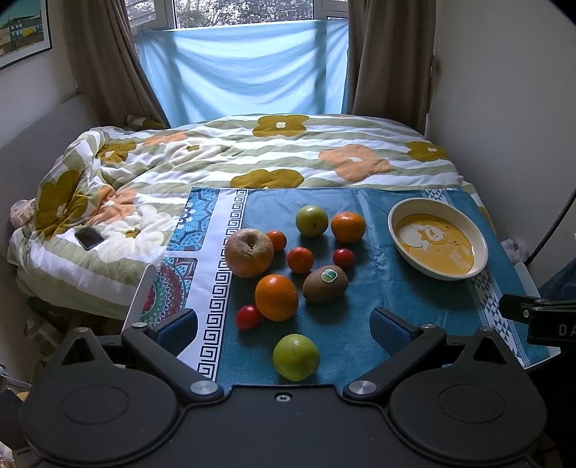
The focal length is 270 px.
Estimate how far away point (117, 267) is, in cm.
66.0
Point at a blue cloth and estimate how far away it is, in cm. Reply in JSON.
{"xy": [287, 67], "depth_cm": 137.8}
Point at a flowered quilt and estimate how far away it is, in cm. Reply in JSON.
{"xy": [121, 182], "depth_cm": 97.5}
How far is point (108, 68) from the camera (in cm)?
112.2
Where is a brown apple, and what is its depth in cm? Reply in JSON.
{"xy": [248, 251], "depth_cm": 36.3}
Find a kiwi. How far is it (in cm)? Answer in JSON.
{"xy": [319, 289], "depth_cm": 35.0}
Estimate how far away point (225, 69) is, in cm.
136.1
